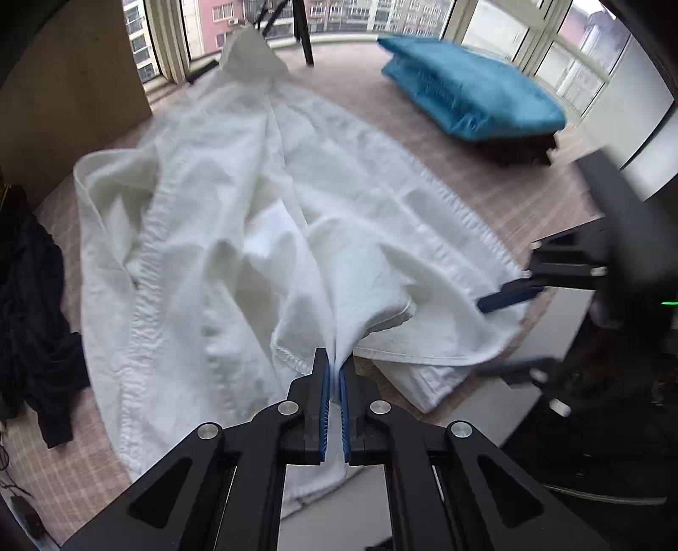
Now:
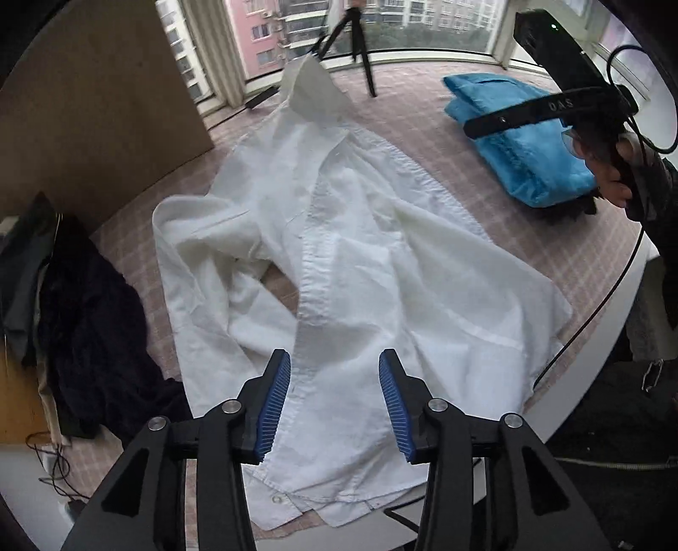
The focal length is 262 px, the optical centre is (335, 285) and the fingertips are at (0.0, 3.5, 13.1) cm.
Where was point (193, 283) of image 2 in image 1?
[100, 223]
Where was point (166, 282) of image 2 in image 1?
[83, 231]
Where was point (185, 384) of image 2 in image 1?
[83, 334]
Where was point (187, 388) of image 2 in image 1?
[84, 337]
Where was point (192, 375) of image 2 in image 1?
[90, 322]
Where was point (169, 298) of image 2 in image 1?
[83, 246]
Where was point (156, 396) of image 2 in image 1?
[57, 349]
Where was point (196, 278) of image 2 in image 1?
[103, 217]
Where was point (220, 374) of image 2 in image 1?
[115, 319]
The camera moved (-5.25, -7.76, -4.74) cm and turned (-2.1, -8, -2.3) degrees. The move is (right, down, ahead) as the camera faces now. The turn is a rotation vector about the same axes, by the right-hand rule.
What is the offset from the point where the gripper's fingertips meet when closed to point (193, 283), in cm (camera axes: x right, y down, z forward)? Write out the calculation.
In image 1: (100, 223)
Lens distortion: too large to triangulate
Depth by eye ≈ 26.4 cm
Right of the camera ≈ -16.0 cm
Down from the camera ≈ -0.2 cm
From the fingertips = (right, down, depth) - fingertips = (-16.0, -0.2, 26.4) - (0.0, 3.5, 13.1) = (-16.0, -3.7, 13.3) cm
Between the fingers? no
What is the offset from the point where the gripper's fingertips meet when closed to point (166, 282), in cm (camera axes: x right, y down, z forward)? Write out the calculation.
In image 1: (83, 231)
Lens distortion: too large to triangulate
Depth by eye ≈ 26.9 cm
Right of the camera ≈ -20.5 cm
Down from the camera ≈ -0.5 cm
From the fingertips = (right, down, depth) - fingertips = (-20.5, -0.5, 26.9) - (0.0, 3.5, 13.1) = (-20.5, -4.0, 13.8) cm
Between the fingers? no
